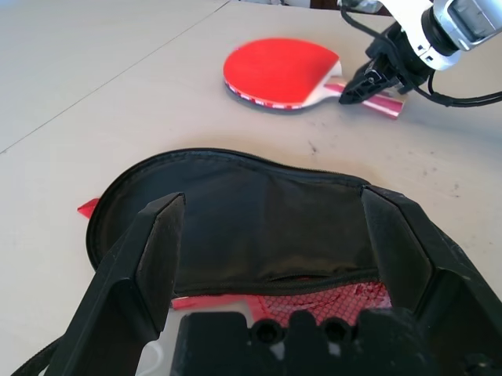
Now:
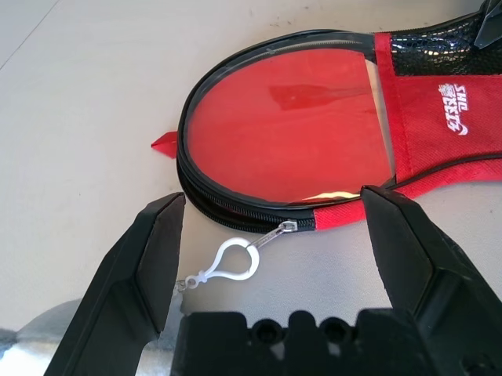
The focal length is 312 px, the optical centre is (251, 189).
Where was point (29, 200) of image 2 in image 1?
[76, 230]
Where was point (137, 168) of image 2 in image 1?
hidden
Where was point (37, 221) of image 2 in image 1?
[79, 251]
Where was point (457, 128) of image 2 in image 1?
hidden
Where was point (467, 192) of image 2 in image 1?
hidden
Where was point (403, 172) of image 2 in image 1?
hidden
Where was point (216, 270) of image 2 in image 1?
hidden
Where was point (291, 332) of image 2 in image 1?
on the gripper
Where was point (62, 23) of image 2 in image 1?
[137, 91]
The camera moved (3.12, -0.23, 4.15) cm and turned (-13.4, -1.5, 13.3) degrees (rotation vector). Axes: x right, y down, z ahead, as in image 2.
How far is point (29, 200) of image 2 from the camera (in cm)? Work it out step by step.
In image 1: (76, 230)
Lens distortion: small
Without the rotation = (76, 230) rotated by (13.4, 1.5, -13.3) degrees = (95, 194)
Disparity in x = 95 - 29 = 66 px
Pixels from centre = 95 - 251 = -156 px
Depth = (focal length * move right - pixels from centre * move ahead) / disparity = (312 * 3.12 - (-156) * 4.15) / 66 = (973.44 - (-647.4)) / 66 = 1620.84 / 66 = 24.6 cm
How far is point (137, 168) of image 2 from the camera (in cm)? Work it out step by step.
In image 1: hidden, so can't triangulate
Depth by eye ≈ 23.9 cm
